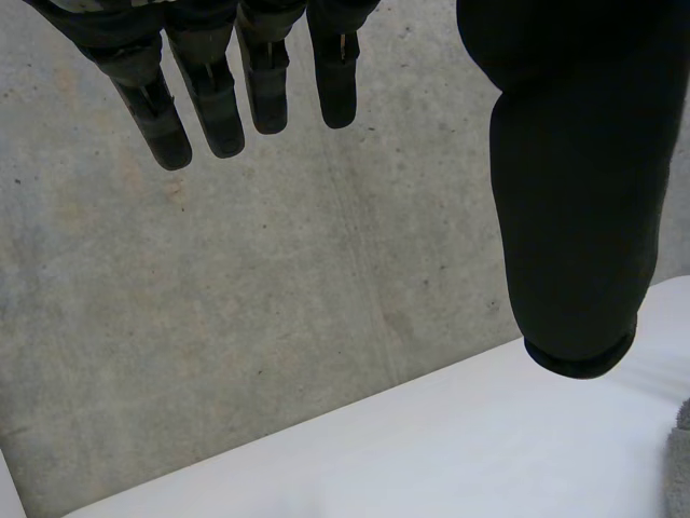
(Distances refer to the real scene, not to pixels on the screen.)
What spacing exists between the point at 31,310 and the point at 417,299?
582mm

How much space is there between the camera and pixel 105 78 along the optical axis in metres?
0.598

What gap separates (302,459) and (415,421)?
16.4 centimetres

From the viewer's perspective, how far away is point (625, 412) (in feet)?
1.578

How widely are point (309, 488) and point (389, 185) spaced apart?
464 millimetres

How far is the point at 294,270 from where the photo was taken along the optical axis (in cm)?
67.6

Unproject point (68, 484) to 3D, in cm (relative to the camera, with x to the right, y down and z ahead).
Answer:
(-40.3, 32.2, 60.9)

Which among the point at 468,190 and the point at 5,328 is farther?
the point at 468,190

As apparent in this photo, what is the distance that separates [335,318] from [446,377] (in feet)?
0.677

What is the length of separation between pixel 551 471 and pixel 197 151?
2.001 feet

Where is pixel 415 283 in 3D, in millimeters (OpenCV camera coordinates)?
(119, 35, 725)

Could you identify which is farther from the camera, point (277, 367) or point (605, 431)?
point (277, 367)

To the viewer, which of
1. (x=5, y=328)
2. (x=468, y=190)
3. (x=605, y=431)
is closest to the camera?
(x=605, y=431)

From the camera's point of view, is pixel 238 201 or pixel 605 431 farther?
pixel 238 201

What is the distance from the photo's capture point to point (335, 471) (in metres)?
0.527

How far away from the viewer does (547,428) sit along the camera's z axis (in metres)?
0.489

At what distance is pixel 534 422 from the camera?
506mm

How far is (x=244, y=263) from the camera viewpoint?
0.657 meters

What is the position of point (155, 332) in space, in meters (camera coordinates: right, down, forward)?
(-0.284, 0.105, 0.630)

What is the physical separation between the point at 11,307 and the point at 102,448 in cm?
24.1

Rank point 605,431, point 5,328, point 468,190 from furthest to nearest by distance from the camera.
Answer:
point 468,190 → point 5,328 → point 605,431

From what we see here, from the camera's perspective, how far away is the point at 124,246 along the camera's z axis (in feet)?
2.022

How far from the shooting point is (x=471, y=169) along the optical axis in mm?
742
